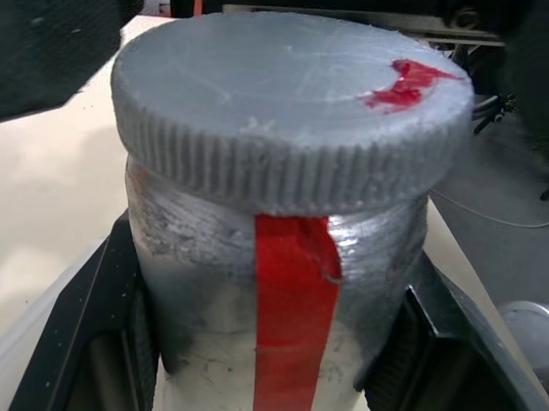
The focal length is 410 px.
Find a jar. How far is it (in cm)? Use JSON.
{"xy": [282, 335], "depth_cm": 5.7}
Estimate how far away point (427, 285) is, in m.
0.065
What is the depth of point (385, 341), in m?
0.067
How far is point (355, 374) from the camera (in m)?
0.066
